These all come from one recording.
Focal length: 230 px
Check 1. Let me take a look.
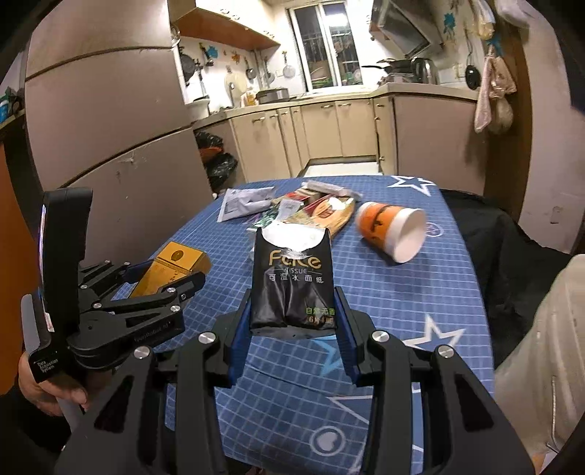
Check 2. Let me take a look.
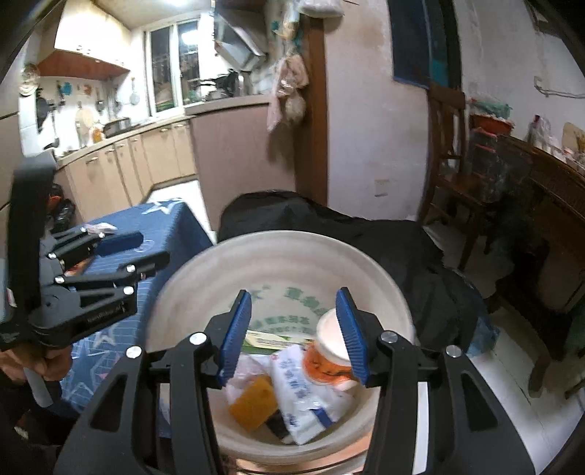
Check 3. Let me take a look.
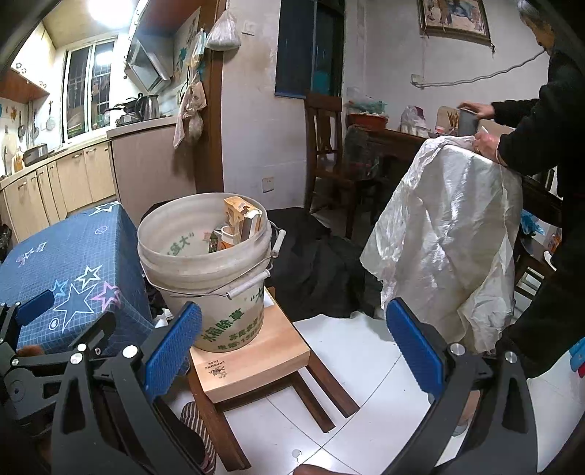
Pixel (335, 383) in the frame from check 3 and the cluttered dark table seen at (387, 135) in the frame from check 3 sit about twenty-seven inches from each other.
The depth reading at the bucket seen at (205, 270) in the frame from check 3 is eleven inches.
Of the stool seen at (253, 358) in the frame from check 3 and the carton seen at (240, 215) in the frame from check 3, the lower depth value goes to the carton.
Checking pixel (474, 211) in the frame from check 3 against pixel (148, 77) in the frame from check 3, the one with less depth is pixel (474, 211) in the frame from check 3.
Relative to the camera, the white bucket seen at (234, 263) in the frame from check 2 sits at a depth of eleven inches.
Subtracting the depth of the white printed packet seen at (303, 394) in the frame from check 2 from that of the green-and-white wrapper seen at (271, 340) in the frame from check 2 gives three inches.
